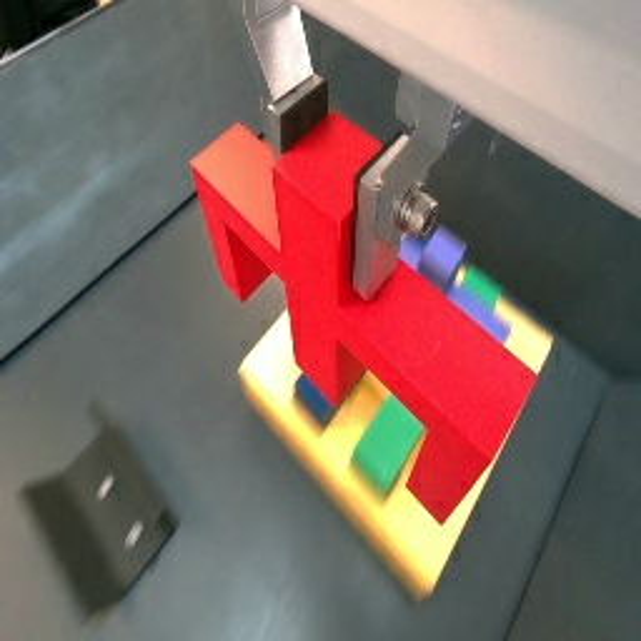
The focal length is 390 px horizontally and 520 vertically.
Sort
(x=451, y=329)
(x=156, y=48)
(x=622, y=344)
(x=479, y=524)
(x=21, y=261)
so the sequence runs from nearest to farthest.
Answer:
(x=451, y=329)
(x=479, y=524)
(x=622, y=344)
(x=21, y=261)
(x=156, y=48)

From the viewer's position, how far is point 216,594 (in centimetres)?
35.9

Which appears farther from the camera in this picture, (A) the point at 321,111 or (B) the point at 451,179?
(B) the point at 451,179

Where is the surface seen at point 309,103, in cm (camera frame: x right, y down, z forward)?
(-0.1, -5.5, 13.1)

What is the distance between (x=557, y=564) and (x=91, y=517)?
1.444 ft

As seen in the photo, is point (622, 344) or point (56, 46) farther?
point (56, 46)

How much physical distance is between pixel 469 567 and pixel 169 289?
414mm

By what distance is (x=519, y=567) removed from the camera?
366mm

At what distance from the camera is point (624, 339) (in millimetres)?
403

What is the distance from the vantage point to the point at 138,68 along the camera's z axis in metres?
0.530

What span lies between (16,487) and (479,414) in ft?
1.531

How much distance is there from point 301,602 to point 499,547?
0.193m

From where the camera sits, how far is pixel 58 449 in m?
0.416

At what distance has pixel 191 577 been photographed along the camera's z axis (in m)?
0.365

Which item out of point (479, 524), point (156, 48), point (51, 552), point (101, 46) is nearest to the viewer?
point (51, 552)

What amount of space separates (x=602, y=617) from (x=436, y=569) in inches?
5.06

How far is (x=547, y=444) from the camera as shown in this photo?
415 mm

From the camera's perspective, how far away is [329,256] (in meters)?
0.129

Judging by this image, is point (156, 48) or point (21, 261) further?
point (156, 48)

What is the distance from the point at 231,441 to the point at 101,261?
0.259 metres

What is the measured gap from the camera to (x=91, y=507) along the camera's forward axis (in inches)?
15.17

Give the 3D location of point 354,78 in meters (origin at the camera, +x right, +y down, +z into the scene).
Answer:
(0.056, -0.248, 0.533)

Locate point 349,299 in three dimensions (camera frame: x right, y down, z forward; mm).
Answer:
(13, -6, 143)
